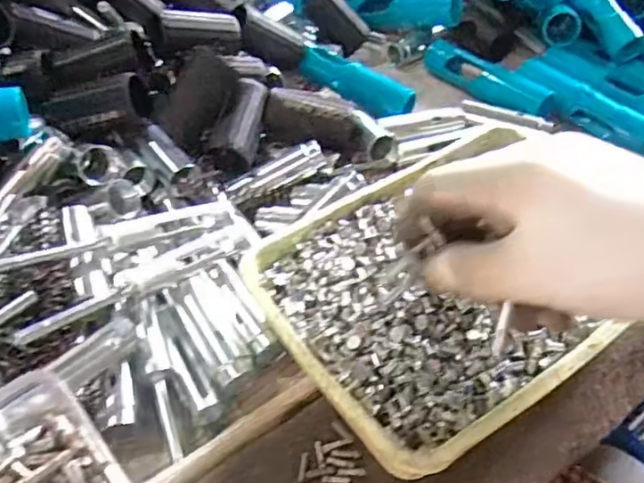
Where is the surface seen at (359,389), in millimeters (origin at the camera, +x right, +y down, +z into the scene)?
(16, 65, 253)

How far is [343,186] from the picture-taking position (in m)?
0.357

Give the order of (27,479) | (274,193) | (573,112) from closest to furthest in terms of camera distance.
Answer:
(27,479), (274,193), (573,112)

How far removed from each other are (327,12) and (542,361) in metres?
0.381

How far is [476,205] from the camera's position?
232 mm

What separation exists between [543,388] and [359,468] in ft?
0.294

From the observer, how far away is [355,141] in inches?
16.67

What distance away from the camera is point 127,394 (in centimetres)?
29.7

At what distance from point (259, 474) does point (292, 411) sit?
34 mm

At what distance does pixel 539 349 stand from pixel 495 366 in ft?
0.078

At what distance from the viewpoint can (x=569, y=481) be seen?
411 millimetres

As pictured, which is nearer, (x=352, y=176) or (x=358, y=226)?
(x=358, y=226)

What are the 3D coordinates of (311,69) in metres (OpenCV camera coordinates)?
(-0.009, -0.145, 0.491)

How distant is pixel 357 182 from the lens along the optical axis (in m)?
0.358

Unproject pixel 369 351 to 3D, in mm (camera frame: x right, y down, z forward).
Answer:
(22, 51, 267)

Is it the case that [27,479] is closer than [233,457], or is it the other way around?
[27,479]

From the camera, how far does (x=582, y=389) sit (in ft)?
0.989

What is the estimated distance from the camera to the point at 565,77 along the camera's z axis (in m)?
0.483

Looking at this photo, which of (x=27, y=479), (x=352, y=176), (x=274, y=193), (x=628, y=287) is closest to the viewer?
(x=628, y=287)

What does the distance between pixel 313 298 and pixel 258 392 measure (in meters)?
0.069

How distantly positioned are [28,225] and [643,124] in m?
0.431

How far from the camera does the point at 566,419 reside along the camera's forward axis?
300 mm

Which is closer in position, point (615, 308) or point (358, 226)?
point (615, 308)
